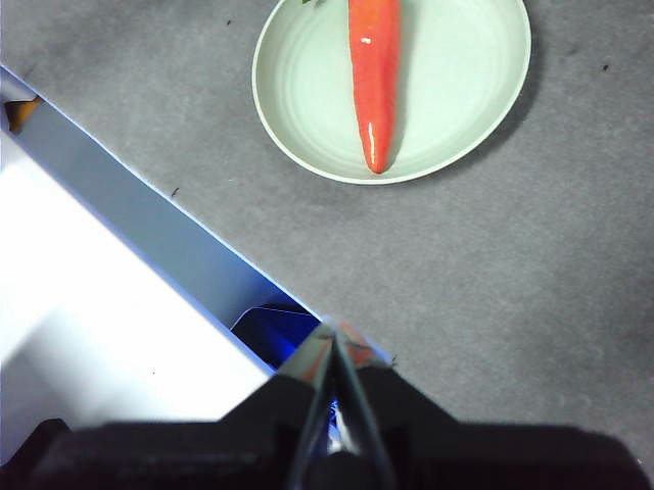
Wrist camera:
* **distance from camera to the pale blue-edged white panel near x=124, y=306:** 0.360 m
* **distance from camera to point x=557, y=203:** 0.299 m
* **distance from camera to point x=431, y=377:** 0.292 m
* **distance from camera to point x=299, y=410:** 0.083 m
